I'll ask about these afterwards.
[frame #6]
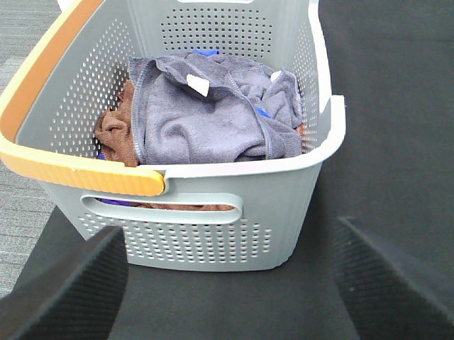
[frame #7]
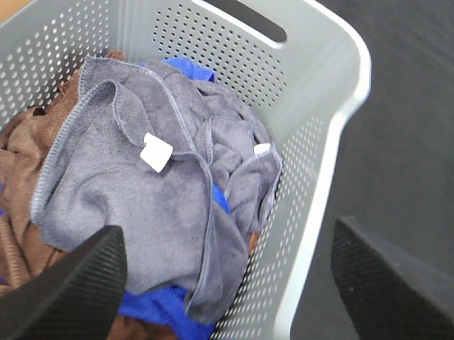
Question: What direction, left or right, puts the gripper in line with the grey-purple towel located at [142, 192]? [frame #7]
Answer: Left.

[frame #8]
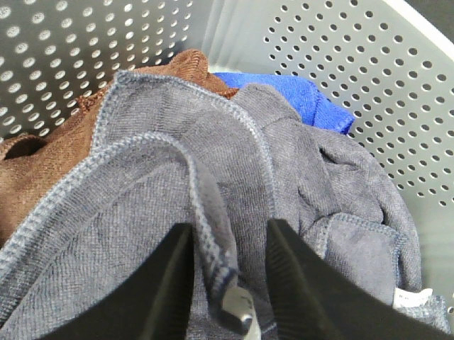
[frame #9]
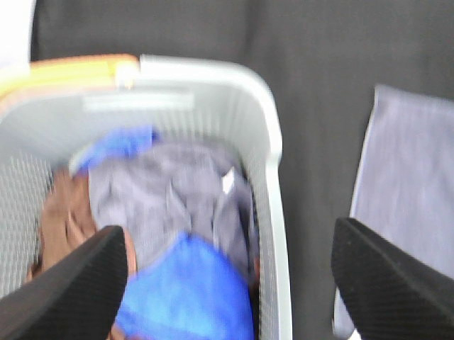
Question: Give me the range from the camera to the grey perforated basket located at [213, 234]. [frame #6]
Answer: 29.8 centimeters.

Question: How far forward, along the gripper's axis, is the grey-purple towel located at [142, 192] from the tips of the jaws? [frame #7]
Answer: 17.4 centimeters.

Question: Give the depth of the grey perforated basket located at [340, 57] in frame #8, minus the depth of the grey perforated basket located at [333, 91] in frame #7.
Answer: -12.4 centimeters.

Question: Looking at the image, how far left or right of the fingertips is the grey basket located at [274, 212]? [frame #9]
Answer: Right by 4.6 centimeters.

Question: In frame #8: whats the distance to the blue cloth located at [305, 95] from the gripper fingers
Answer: 15.3 centimeters.

